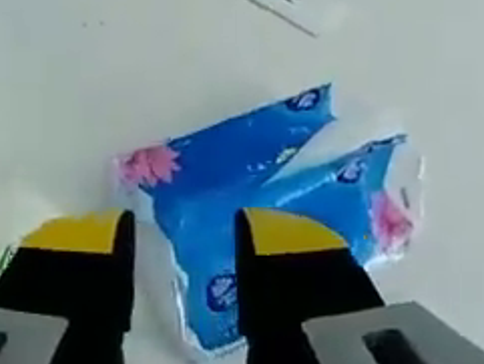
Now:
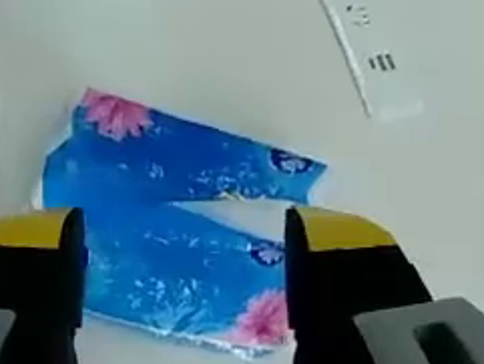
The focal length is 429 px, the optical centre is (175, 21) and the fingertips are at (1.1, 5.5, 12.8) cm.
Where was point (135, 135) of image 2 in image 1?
[177, 169]
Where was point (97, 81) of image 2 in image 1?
[109, 149]
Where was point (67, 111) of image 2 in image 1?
[117, 190]
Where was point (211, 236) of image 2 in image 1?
[306, 182]
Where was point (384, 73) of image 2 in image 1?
out of view
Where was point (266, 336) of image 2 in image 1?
[397, 230]
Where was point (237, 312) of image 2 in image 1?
[368, 224]
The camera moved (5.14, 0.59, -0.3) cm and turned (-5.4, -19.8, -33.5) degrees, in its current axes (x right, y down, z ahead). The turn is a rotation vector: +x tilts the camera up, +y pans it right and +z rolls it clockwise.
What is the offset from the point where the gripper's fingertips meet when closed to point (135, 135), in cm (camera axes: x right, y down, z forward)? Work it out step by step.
Match in image 1: (177, 169)
Lens distortion: small
Corrected for the turn = (177, 169) rotated by (5.4, 19.8, 33.5) degrees = (247, 149)
Parallax in x = 247 - 135 = 112 px
Pixels from centre = 247 - 175 = 72 px
Depth = (focal length × move right - pixels from centre × move ahead) / parallax = (429 × 5.14 - 72 × (-0.3)) / 112 = (2205.06 - (-21.6)) / 112 = 2226.66 / 112 = 19.9 cm
Right of the camera = (x - centre x) × depth / focal length = (135 - 175) × 19.9 / 429 = -1.9 cm
Down from the camera = (y - centre y) × depth / focal length = (135 - 21) × 19.9 / 429 = 5.3 cm
From the fingertips = (right, down, depth) - fingertips = (-1.9, 5.3, 19.9) - (1.1, 5.5, 12.8) = (-3.0, -0.2, 7.1) cm
Would the fingertips close on that exact spot? no
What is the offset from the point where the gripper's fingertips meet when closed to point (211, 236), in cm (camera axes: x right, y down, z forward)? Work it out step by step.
Match in image 1: (306, 182)
Lens distortion: large, but it has little effect on this depth
Corrected for the turn = (306, 182) rotated by (5.4, 19.8, 33.5) degrees = (356, 251)
Parallax in x = 356 - 211 = 145 px
Pixels from centre = 356 - 175 = 181 px
Depth = (focal length × move right - pixels from centre × move ahead) / parallax = (429 × 5.14 - 181 × (-0.3)) / 145 = (2205.06 - (-54.3)) / 145 = 2259.36 / 145 = 15.6 cm
Right of the camera ≈ 1.4 cm
Down from the camera ≈ 8.6 cm
From the fingertips = (right, down, depth) - fingertips = (1.4, 8.6, 15.6) - (1.1, 5.5, 12.8) = (0.3, 3.1, 2.8) cm
Would the fingertips close on that exact spot? no
